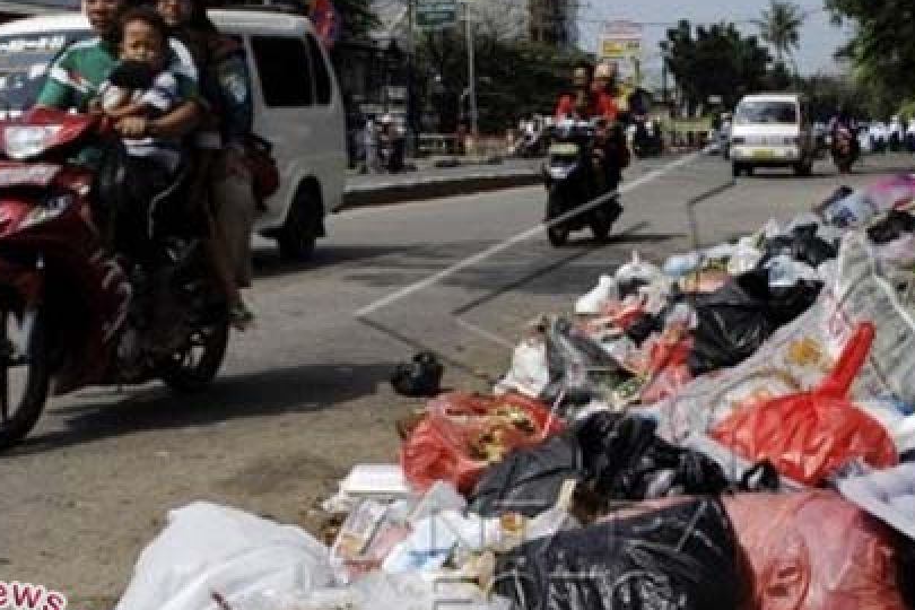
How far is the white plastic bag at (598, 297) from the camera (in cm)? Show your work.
Edges: (577, 314), (614, 278)
True span ≈ 28.6 cm
Span in the image = √((614 - 577)² + (314 - 278)²) = 52 px
Focal length ≈ 1470 px
Depth = focal length · true span / span in the image = 1470 · 28.6 / 52 = 808.5 cm
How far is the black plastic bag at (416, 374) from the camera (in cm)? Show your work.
Edges: (390, 374), (443, 374)
True span ≈ 24.4 cm
Span in the image = 443 - 390 = 53 px
Depth = focal length · true span / span in the image = 1470 · 24.4 / 53 = 676.8 cm
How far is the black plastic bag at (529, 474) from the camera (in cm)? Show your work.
Edges: (469, 502), (577, 460)
True span ≈ 32.0 cm
Span in the image = √((577 - 469)² + (502 - 460)²) = 116 px
Depth = focal length · true span / span in the image = 1470 · 32.0 / 116 = 405.5 cm
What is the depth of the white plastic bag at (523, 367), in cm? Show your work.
Edges: (531, 337), (531, 397)
True span ≈ 25.9 cm
Span in the image = 397 - 337 = 60 px
Depth = focal length · true span / span in the image = 1470 · 25.9 / 60 = 634.5 cm
